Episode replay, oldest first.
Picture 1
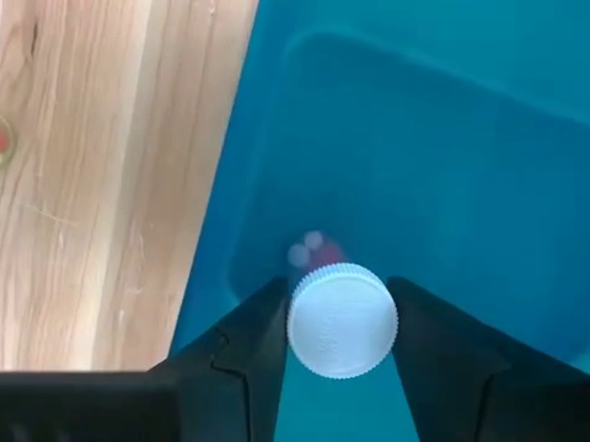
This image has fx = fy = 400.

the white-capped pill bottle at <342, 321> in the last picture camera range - 9 cm
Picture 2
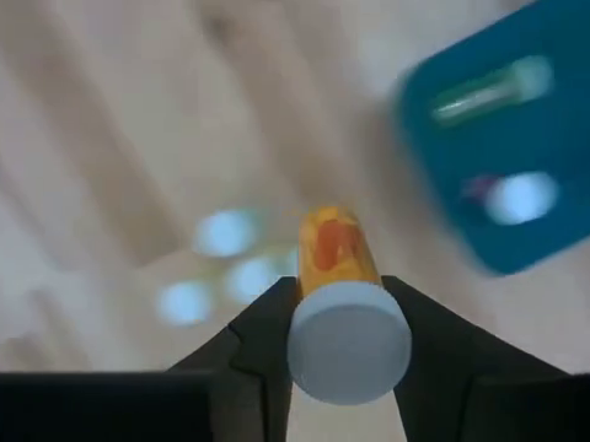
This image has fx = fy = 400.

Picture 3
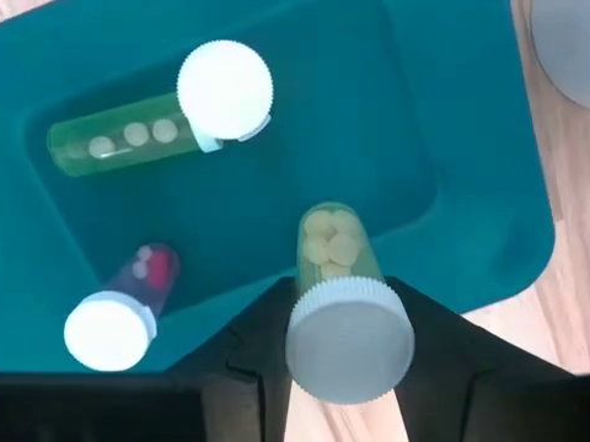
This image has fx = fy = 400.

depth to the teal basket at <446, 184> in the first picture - 16 cm
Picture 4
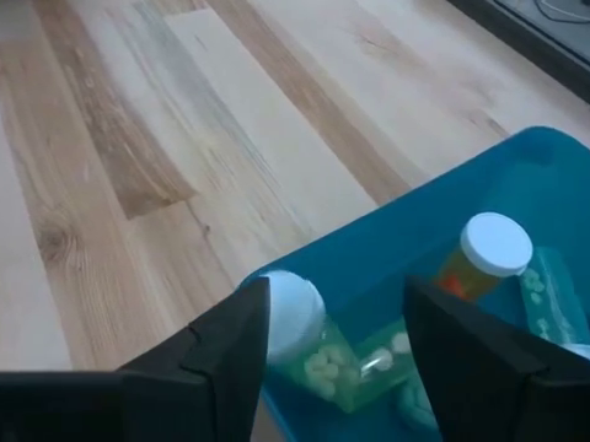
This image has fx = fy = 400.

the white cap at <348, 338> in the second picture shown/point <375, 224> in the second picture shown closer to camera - The white cap at <348, 338> in the second picture shown
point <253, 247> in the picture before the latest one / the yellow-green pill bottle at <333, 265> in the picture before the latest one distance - 10 cm
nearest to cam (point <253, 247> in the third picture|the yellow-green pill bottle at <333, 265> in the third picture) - The yellow-green pill bottle at <333, 265> in the third picture
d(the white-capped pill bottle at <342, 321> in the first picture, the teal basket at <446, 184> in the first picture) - 9 cm
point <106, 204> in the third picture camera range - 18 cm
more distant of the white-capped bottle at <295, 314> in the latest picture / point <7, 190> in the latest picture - Point <7, 190> in the latest picture
